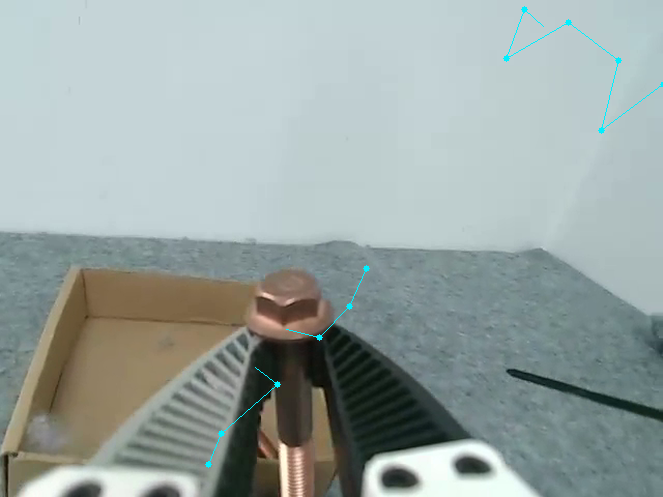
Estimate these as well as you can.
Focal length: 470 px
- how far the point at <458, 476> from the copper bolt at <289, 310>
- 49 millimetres.
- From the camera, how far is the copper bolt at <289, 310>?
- 104 millimetres.
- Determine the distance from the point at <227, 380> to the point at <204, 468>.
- 21 millimetres.
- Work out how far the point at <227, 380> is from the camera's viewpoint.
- 94 millimetres.
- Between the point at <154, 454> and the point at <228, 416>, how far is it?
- 13 millimetres.
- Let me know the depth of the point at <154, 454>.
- 77 millimetres.
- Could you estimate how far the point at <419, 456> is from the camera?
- 72 millimetres.
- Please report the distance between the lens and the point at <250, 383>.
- 96 millimetres.
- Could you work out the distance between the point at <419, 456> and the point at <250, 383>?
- 38 millimetres.
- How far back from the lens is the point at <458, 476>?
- 69 millimetres.
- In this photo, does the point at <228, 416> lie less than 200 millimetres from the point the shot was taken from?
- Yes.
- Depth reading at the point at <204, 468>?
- 74 millimetres.
